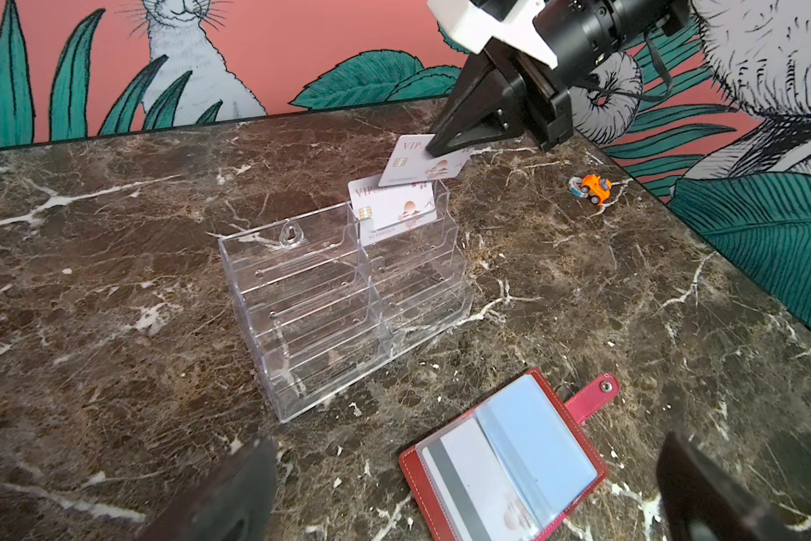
<question>How far am I from the credit card, measured at the fingertips? Measure in cm. Roughly is fine. Don't use digits.</question>
<answer>Twenty-five centimetres</answer>
